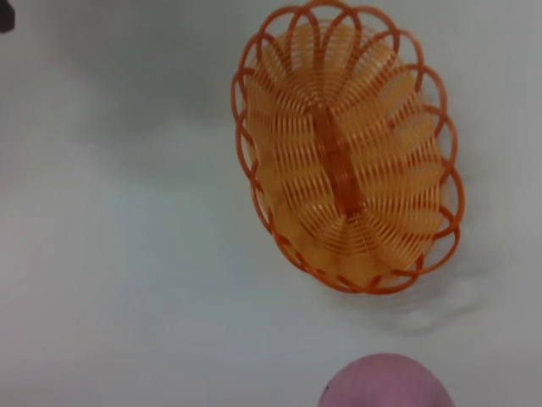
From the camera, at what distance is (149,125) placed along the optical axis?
0.337m

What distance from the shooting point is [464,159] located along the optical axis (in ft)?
1.113

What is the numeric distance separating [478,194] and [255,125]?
5.93 inches

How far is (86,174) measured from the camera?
1.070ft

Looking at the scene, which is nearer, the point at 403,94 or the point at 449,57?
the point at 403,94

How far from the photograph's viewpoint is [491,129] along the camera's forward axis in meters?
0.346

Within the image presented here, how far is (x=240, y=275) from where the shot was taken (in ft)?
1.025

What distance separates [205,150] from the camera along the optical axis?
33.4 centimetres

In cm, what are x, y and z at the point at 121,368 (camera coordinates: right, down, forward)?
(-8.8, 9.3, 29.5)

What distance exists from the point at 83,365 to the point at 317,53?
9.25 inches

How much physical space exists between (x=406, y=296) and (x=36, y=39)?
0.971 feet

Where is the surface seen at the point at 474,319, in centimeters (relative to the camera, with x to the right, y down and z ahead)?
(12.0, 6.9, 31.2)

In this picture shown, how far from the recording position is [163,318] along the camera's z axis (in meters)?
0.303

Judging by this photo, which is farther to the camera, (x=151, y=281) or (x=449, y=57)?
(x=449, y=57)

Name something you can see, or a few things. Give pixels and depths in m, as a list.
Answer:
- basket [347, 153]: 0.329 m

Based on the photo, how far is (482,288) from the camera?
0.317 meters

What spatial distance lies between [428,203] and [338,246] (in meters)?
0.058
